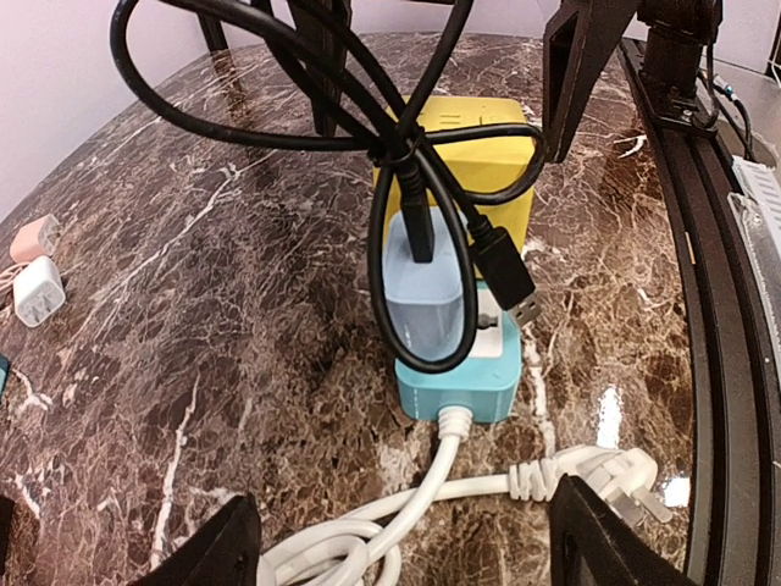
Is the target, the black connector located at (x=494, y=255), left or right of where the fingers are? Right, I think.
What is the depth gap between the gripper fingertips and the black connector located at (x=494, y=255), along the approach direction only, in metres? Approximately 0.063 m.
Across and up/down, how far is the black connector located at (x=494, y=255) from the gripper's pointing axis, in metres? Move 0.034 m right and 0.045 m up.
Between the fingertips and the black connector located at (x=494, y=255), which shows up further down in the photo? In the photo, the fingertips appear further down.
